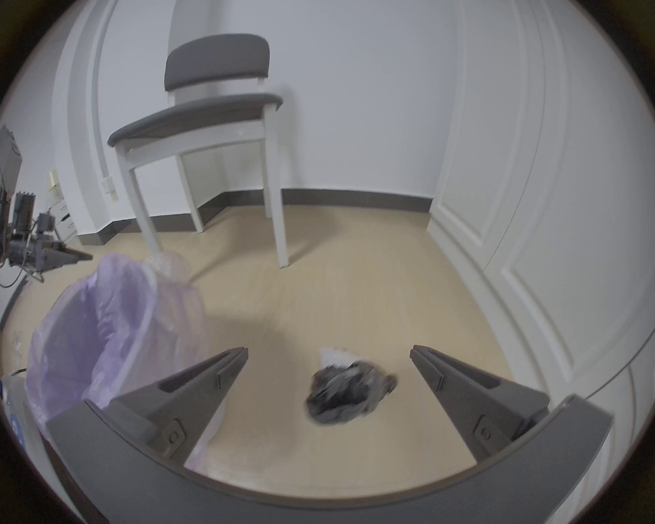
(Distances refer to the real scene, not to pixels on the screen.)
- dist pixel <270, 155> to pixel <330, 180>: 55 cm.
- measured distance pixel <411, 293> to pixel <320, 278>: 26 cm.
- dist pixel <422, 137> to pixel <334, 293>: 83 cm.
